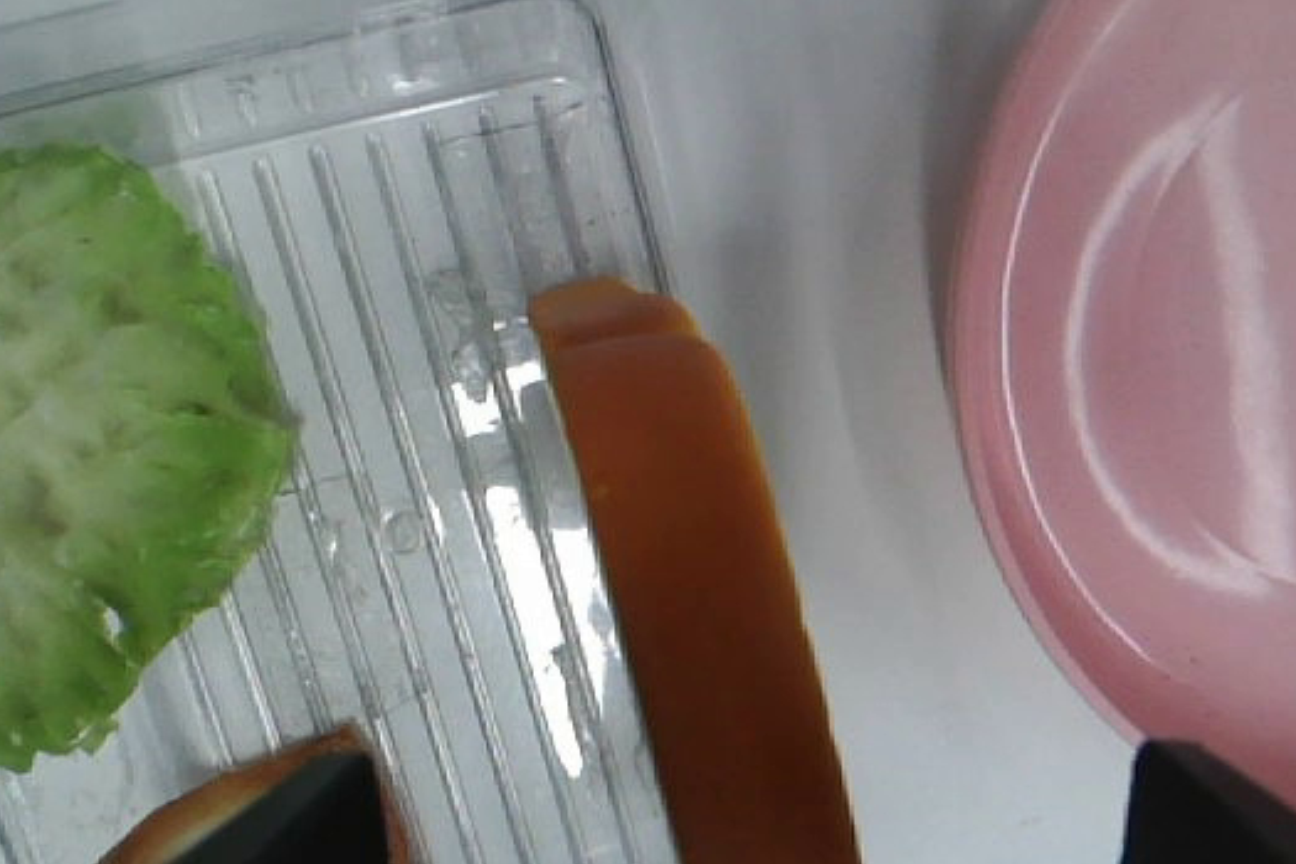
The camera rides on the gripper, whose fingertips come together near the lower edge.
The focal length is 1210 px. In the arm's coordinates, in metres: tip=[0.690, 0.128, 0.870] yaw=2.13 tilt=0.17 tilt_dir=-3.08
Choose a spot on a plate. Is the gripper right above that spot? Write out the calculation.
Plate: at (1245, 334)
Going straight down, the gripper lands at: (749, 829)
Error right in the image: about 0.115 m
Error up in the image: about 0.041 m
Image right, in the arm's axes = (cos(yaw), sin(yaw)) = (cos(2.13), sin(2.13)) = (-0.531, 0.848)
Image up, in the arm's axes = (-sin(yaw), cos(yaw)) = (-0.848, -0.531)
Move = error right * image right + error up * image up = 0.115 * (-0.531, 0.848) + 0.041 * (-0.848, -0.531) = (-0.096, 0.076) m
Goal = tip + move = (0.690, 0.128) + (-0.096, 0.076) = (0.594, 0.204) m
Distance to move = sqrt((-0.096)^2 + 0.076^2) = 0.122 m
Lined up (within 0.02 m)? 0.122 >= 0.02, so no
